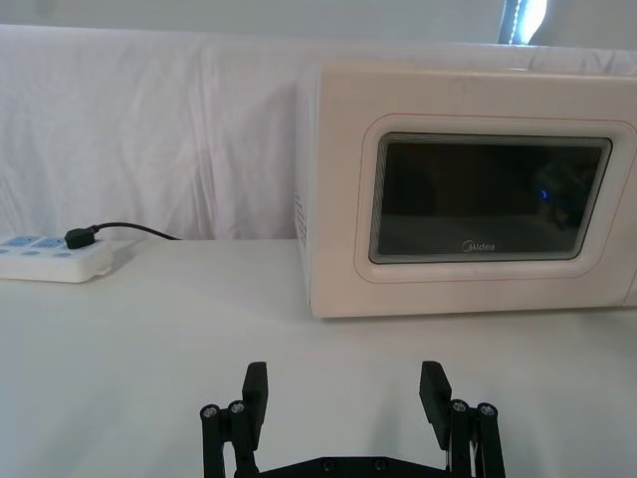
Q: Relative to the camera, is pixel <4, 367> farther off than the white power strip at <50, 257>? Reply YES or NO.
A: NO
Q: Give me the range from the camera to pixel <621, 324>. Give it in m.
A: Pixel <621, 324> sits about 0.424 m away.
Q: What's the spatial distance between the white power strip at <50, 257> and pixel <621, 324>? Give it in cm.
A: 65.7 cm
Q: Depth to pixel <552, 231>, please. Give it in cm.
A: It's 39.7 cm away.
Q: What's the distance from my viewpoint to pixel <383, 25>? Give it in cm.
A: I'd estimate 83.8 cm.
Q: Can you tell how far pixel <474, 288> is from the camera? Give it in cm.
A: Depth: 40.4 cm.
